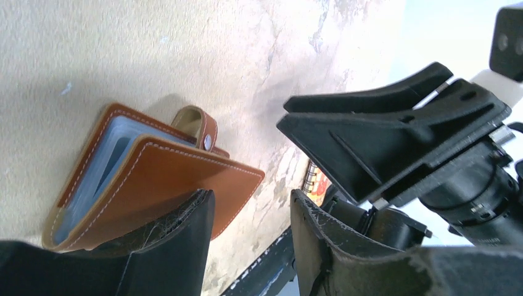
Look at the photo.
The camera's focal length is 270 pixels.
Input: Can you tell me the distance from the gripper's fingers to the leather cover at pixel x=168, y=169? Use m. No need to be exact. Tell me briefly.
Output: About 0.05 m from the leather cover at pixel x=168, y=169.
